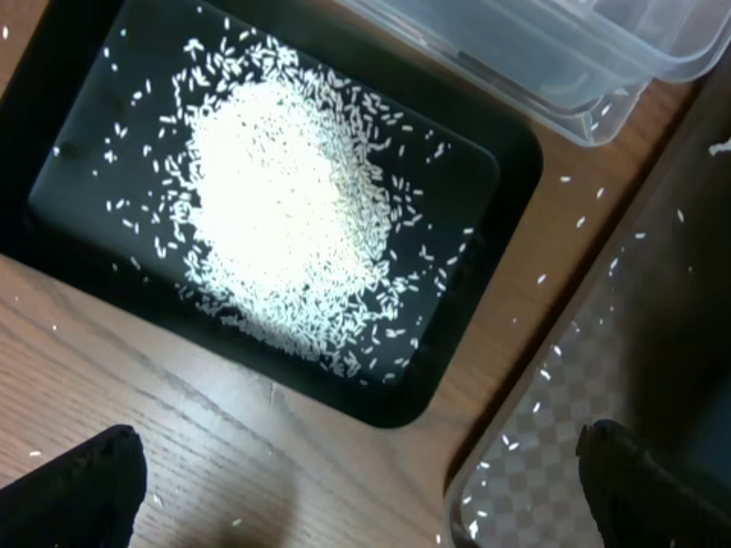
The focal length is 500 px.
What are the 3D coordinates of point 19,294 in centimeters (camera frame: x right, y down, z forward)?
(-20.7, 1.2, 28.9)

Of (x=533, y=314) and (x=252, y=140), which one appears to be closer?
(x=252, y=140)

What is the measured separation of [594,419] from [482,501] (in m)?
0.090

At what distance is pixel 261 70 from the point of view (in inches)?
11.55

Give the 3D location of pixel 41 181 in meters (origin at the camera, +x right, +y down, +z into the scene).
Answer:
(-0.190, -0.054, 0.285)

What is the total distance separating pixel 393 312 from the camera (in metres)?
0.306

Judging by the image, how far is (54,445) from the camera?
11.59 inches

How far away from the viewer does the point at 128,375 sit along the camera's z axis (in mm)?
297

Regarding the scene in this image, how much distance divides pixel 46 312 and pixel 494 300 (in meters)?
0.273

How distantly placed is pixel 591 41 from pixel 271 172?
0.180m

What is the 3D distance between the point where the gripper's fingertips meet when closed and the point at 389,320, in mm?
212

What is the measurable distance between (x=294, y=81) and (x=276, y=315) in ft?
0.464

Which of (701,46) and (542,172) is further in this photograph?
(542,172)

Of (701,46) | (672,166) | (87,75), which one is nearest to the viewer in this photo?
(701,46)

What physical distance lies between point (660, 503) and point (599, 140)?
0.292 meters

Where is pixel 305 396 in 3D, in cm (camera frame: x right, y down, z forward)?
(-3.5, 7.2, 28.9)

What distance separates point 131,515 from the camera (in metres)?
0.091

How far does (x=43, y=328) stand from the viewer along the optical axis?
291 mm

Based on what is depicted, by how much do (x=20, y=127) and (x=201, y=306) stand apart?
13.7cm

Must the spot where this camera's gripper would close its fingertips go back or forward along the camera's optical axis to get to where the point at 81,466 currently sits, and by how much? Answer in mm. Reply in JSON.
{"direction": "back", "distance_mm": 19}

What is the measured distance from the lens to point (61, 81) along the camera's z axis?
27.2 cm

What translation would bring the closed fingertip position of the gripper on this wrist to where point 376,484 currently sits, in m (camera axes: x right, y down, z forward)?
(0.009, 0.100, 0.218)

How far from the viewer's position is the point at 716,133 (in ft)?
1.052

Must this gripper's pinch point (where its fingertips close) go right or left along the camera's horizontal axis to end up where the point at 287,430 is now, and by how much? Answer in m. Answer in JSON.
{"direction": "left", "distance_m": 0.047}

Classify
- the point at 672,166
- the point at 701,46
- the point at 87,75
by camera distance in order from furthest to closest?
1. the point at 672,166
2. the point at 87,75
3. the point at 701,46

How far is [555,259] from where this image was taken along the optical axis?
1.039ft

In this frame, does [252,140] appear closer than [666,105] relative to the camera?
Yes
